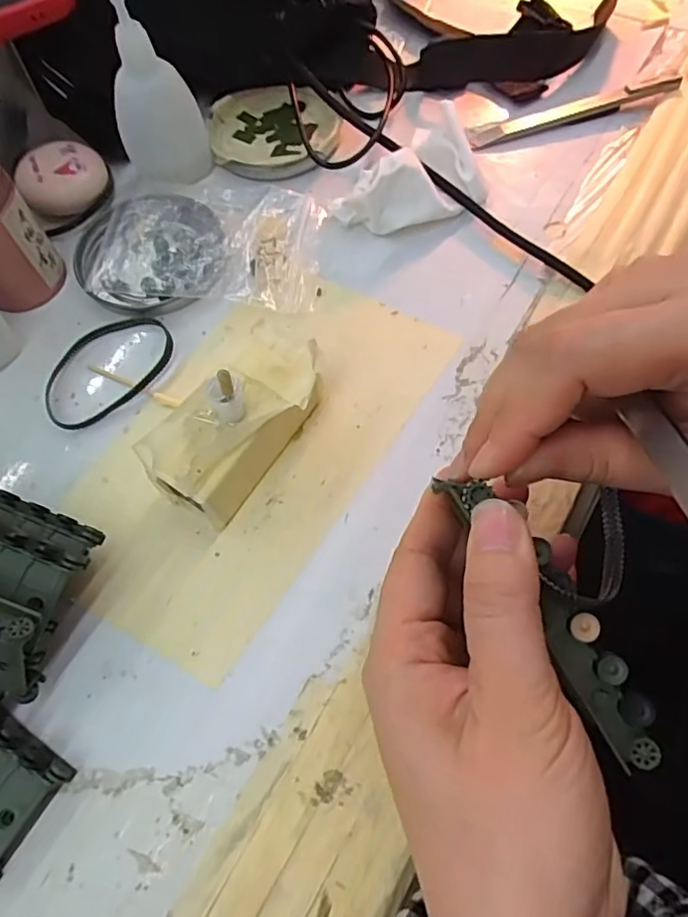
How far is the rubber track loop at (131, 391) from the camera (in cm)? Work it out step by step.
Edge pixels: (45, 410), (167, 327)
True size ≈ 7.3 cm
Apparent size = √((167 - 45)² + (410 - 327)²) = 148 px
Focal length ≈ 580 px
Distance = focal length × true size / apparent size = 580 × 7.3 / 148 = 28.6 cm
